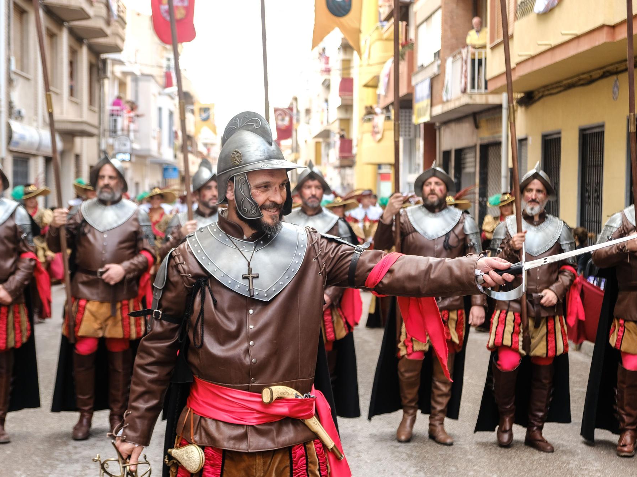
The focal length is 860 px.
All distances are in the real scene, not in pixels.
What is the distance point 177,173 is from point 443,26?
111 feet

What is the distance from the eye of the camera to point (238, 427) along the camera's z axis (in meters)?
3.21

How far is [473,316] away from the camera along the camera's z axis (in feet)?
20.1

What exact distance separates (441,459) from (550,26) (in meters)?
6.92

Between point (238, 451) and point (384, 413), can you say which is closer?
point (238, 451)

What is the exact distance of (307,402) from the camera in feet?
10.8

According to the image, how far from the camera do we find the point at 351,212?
1622 centimetres

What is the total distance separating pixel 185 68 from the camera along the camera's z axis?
198ft

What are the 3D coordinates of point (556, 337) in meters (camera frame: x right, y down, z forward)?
(1.63, 0.68, 5.92)

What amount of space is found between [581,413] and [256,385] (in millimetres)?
4519

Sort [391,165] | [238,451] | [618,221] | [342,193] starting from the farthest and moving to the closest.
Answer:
[342,193], [391,165], [618,221], [238,451]

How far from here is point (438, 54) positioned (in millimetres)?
19772

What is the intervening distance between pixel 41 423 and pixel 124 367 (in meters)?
0.96

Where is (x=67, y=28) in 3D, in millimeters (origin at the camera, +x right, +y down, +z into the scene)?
(-6790, -5673, 23337)

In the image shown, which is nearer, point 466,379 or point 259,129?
point 259,129

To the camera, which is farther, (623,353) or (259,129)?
(623,353)

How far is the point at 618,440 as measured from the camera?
6145 mm

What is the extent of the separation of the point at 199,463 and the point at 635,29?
7.00 m

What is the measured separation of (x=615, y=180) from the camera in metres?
11.0

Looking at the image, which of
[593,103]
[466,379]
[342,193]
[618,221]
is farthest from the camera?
[342,193]

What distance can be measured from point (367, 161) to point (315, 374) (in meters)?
25.7

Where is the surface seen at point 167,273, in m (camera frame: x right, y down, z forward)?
(-0.59, 0.14, 3.37)

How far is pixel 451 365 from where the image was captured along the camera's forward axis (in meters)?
6.37
